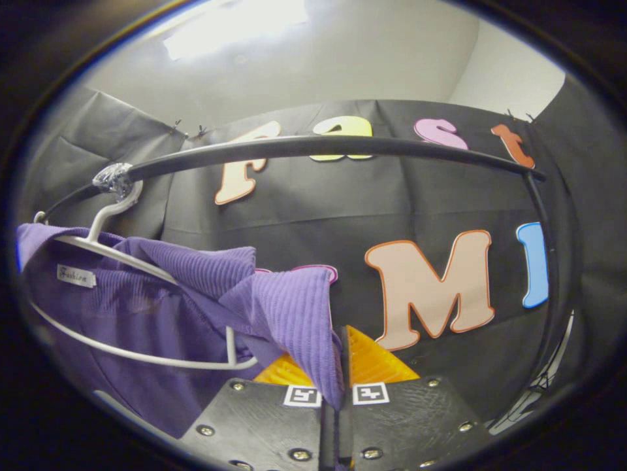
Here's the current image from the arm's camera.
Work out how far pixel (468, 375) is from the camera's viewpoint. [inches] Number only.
12.6
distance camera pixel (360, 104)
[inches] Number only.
25.9
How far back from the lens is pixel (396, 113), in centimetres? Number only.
61.1
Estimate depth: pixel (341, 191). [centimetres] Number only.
52.6
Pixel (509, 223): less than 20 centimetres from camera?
No.
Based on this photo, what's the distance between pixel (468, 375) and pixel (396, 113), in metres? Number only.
1.003
